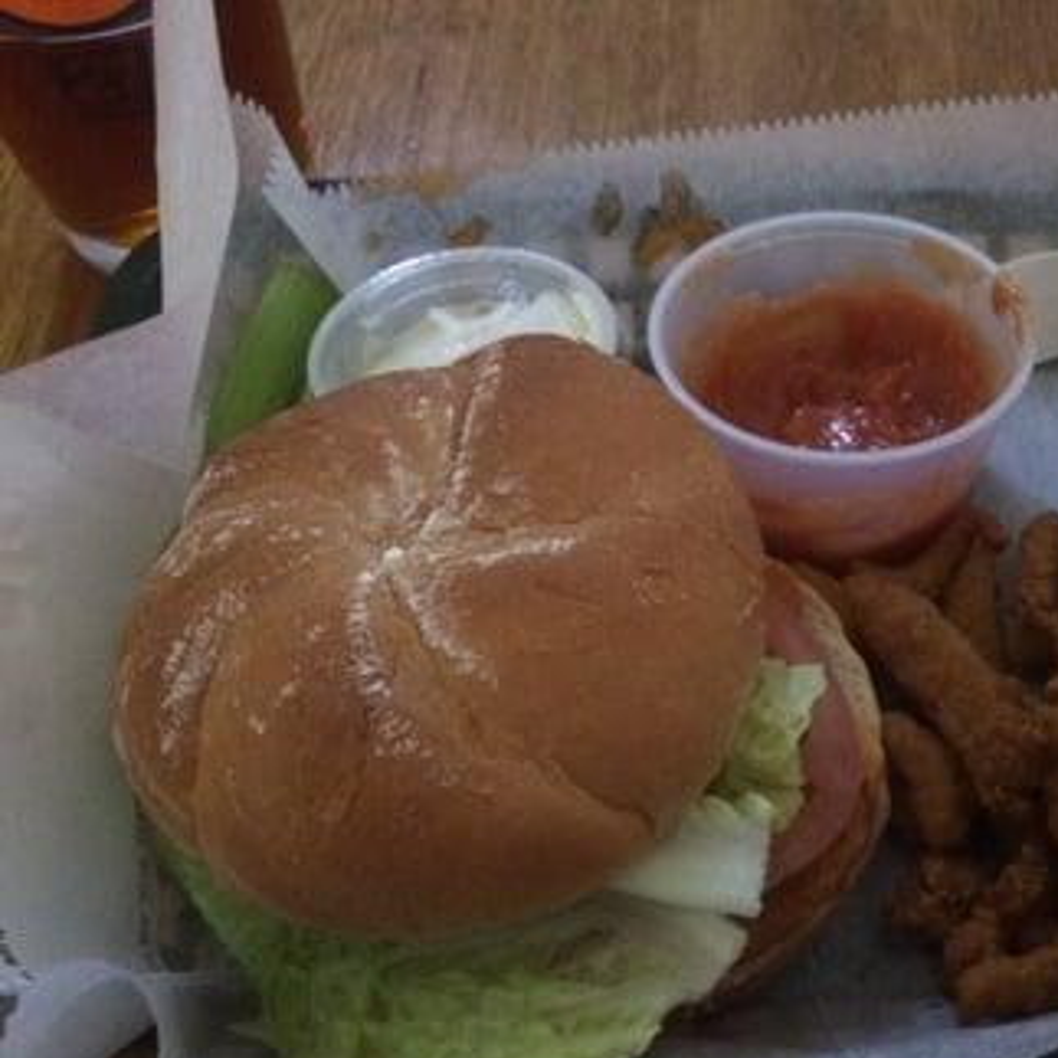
What's the top bun located at (443, 646)'s width? Reply in plain English. Answer: The physical width of the top bun located at (443, 646) comes out to 112 mm.
I'd like to know the distance between the bottom bun located at (850, 840) and the shredded lettuce located at (515, 990). Reply in plain English. Answer: The real-world distance between the bottom bun located at (850, 840) and the shredded lettuce located at (515, 990) is approximately 66 mm.
